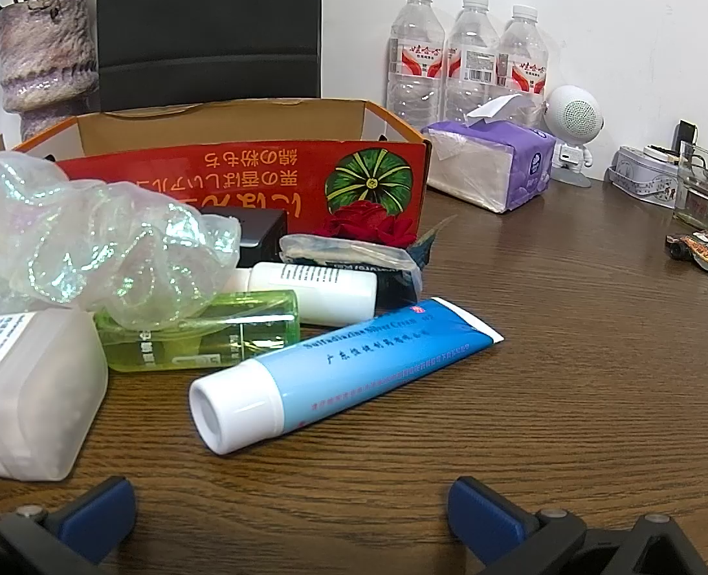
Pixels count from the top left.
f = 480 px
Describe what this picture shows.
A dark wooden table holds a cluster of items, including a cream tube, small bottles, shiny clear plastic wrapping and an open red box, with tissues, large plastic bottles and a small white round-headed device behind them, and gripper jaws at the bottom edge.
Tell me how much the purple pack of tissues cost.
I can't tell what the tissues cost from the photo.
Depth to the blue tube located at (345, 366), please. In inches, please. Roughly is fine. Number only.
7
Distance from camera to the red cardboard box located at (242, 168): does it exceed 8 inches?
Yes
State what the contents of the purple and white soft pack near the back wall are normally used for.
They are tissues, normally used for wiping hands, faces or small spills.
